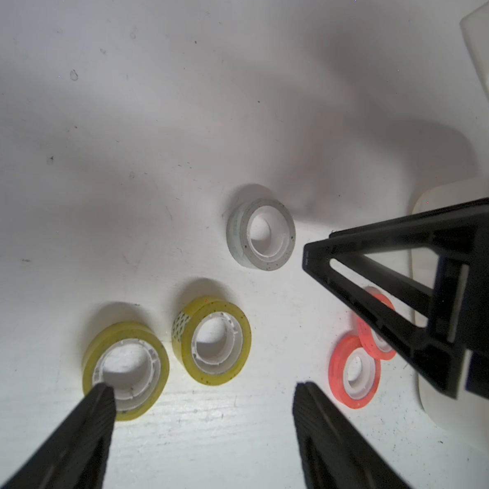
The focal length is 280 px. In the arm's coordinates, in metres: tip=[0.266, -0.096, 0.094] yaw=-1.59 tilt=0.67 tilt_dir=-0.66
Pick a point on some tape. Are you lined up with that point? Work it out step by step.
Tape: pixel (212, 359)
Where the gripper would land, going straight down: (156, 338)
Error right in the image ≈ 0.039 m
Error up in the image ≈ -0.019 m
Image right, in the arm's axes = (cos(yaw), sin(yaw)) = (cos(-1.59), sin(-1.59)) = (-0.019, -1.000)
Image up, in the arm's axes = (-sin(yaw), cos(yaw)) = (1.000, -0.019)
Move = error right × image right + error up × image up = 0.039 × (-0.019, -1.000) + (-0.019) × (1.000, -0.019) = (-0.020, -0.039) m
Goal = tip + move = (0.266, -0.096) + (-0.020, -0.039) = (0.246, -0.135) m
Length of the move = √((-0.020)² + (-0.039)²) = 0.044 m
Lined up (within 0.02 m)? 0.044 ≥ 0.02, so no
